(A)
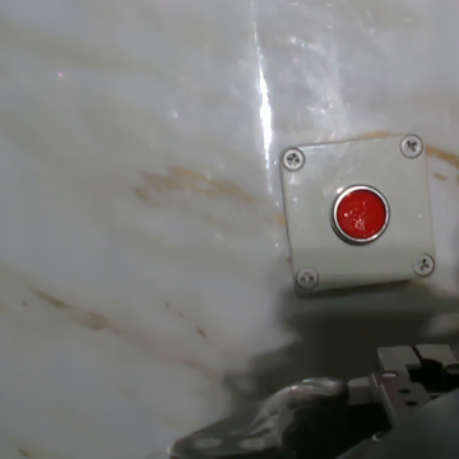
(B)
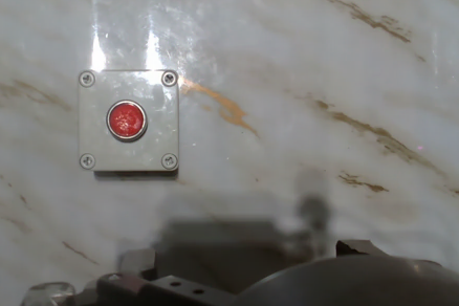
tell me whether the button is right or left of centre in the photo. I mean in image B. Left
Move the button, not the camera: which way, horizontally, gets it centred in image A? Left
